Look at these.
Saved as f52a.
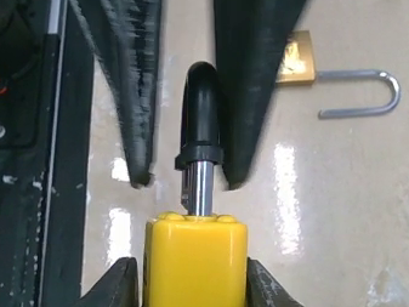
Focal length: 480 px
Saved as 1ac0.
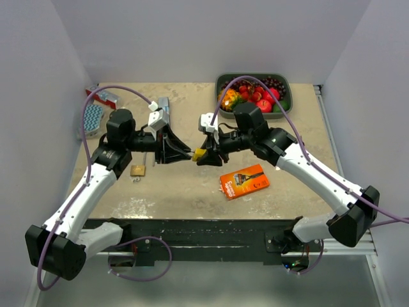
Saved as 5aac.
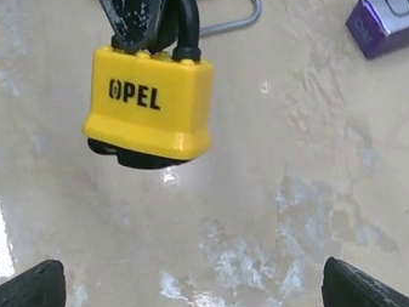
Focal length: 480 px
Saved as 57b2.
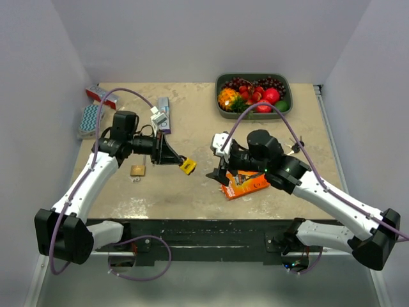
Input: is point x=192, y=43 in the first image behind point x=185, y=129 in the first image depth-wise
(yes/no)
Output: yes
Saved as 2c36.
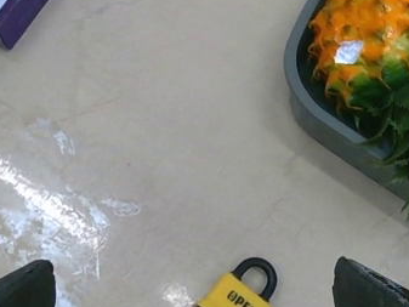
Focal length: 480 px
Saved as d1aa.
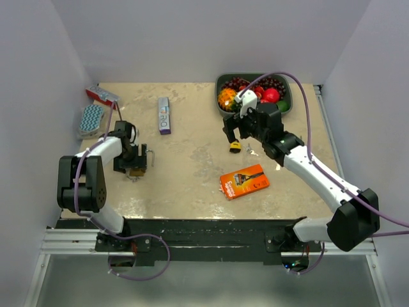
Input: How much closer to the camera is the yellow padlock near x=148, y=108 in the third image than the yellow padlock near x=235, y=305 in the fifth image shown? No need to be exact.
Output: 150 millimetres
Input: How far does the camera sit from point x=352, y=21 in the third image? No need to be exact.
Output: 472 millimetres
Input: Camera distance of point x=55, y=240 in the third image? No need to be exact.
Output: 369 millimetres
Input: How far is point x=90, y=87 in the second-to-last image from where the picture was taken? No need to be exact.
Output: 419 millimetres
